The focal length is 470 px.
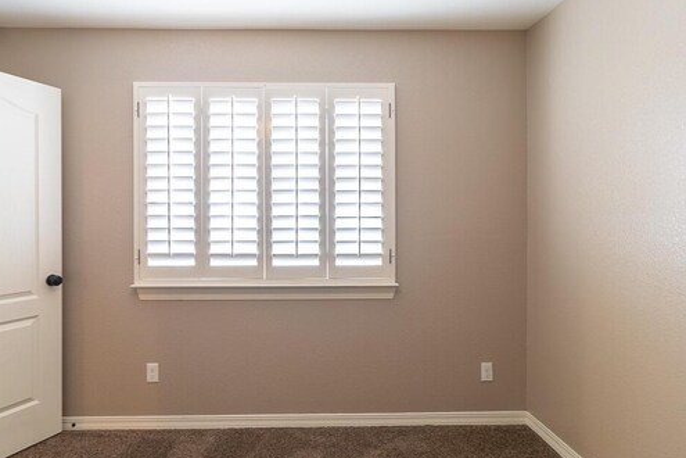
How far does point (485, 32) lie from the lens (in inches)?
128

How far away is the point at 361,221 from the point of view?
10.1ft

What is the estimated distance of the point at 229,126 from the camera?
3003mm

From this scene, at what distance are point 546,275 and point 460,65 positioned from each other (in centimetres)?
145

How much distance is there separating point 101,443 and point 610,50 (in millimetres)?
3523

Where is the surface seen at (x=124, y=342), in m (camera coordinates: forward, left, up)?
(2.98, 1.43, -0.74)

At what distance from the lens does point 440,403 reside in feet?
10.4

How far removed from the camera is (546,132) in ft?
9.95

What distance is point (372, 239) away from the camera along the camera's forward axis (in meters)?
3.10

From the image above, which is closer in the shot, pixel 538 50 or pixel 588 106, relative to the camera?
pixel 588 106

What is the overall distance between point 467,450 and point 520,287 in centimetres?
110

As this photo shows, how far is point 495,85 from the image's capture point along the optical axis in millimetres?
3240

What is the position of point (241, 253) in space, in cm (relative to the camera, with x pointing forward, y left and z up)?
(300, 65, -16)

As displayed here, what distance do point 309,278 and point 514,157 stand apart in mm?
1571

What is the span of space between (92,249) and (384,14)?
2356 millimetres

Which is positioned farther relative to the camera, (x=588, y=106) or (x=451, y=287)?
(x=451, y=287)

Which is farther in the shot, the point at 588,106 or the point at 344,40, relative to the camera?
the point at 344,40

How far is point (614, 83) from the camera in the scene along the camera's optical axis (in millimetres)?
2414

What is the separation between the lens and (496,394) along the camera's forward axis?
3.20 meters

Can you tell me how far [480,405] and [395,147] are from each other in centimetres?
180

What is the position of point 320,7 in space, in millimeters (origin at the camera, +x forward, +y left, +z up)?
(2853, 137, 1299)
